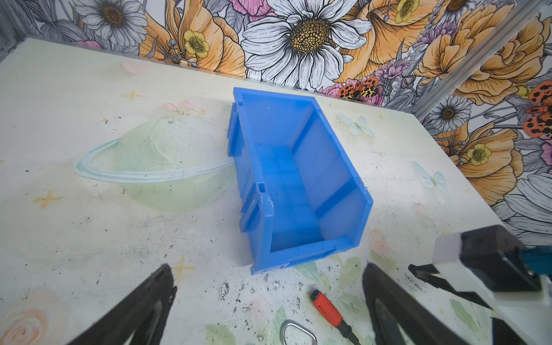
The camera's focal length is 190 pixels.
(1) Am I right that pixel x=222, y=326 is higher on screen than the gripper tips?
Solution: No.
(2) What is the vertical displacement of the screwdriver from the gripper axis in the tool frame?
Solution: Down by 18.0 centimetres.
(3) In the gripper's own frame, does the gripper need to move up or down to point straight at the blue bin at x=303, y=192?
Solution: Down.
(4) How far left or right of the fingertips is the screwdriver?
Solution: Right by 6.9 centimetres.
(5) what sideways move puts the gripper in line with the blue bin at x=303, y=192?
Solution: Right by 6.8 centimetres.
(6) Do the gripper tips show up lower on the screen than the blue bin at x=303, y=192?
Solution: Yes.
